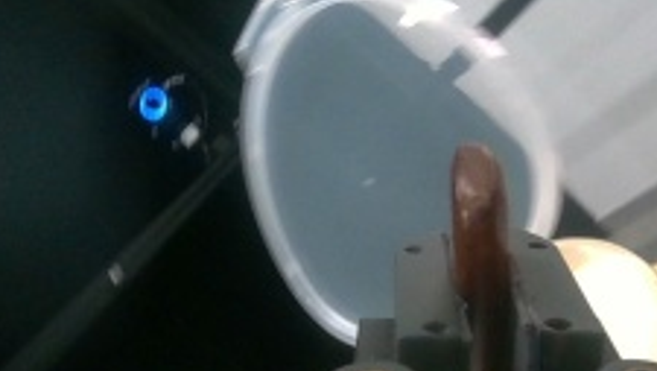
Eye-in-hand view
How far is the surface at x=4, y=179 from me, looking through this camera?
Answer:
about 1.292 m
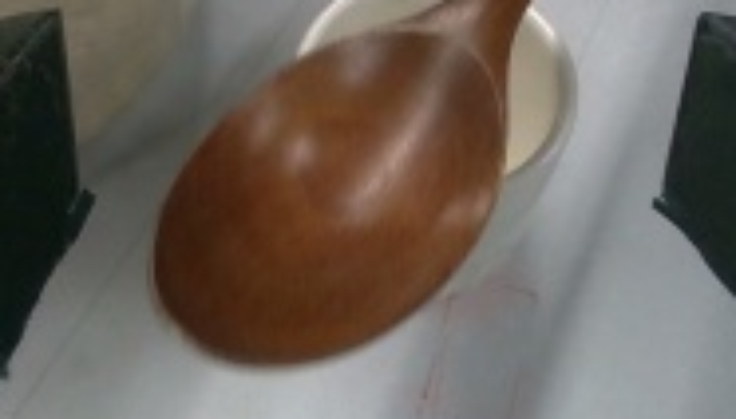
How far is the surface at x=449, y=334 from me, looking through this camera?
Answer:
about 0.240 m
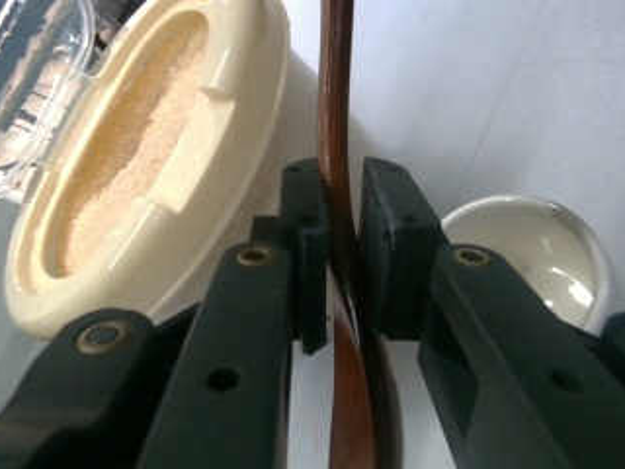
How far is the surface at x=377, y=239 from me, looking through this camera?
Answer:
about 0.091 m
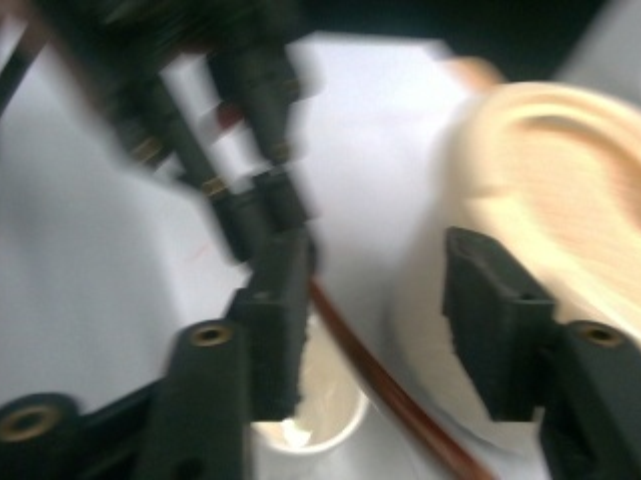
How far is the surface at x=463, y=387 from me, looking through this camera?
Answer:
about 0.226 m
